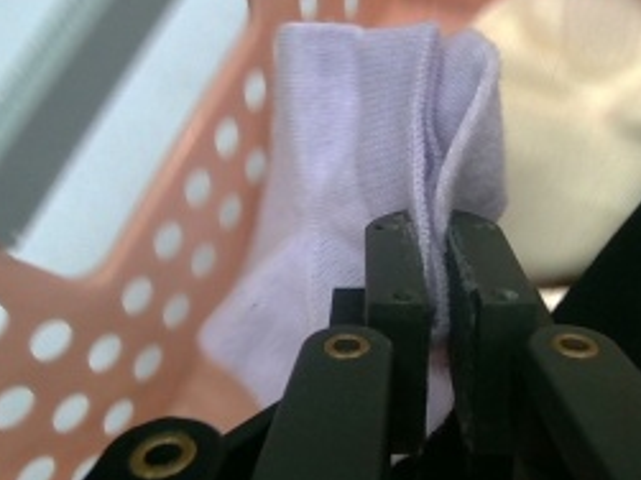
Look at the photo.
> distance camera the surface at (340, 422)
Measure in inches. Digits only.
2.3
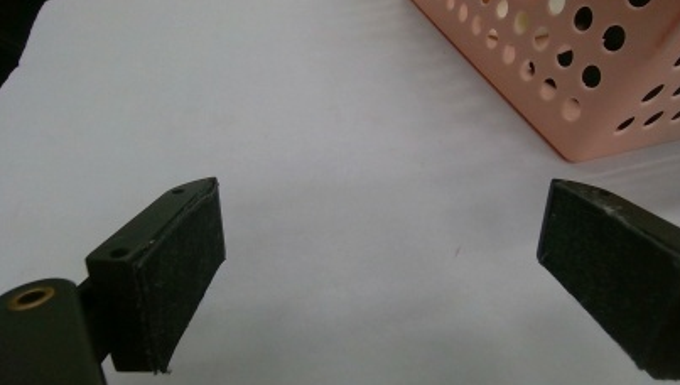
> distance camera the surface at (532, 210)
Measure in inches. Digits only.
6.2
